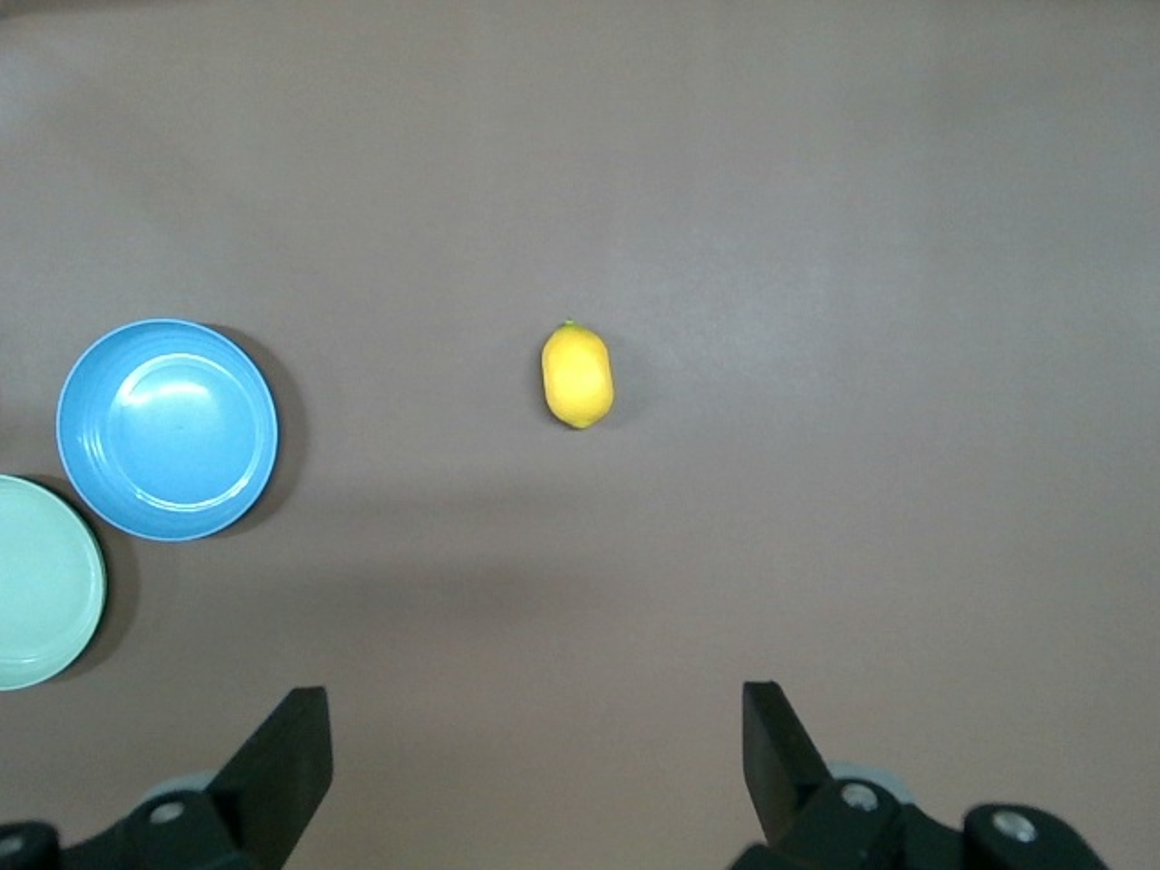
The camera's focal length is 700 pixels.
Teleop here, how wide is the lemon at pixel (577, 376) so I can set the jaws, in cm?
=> 5.7 centimeters
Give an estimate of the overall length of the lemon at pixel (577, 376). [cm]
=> 9.1 centimeters
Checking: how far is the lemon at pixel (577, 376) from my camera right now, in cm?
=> 57.0 centimeters
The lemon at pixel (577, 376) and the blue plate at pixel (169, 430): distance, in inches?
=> 15.1 inches
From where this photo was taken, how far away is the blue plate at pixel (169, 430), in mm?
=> 638 millimeters
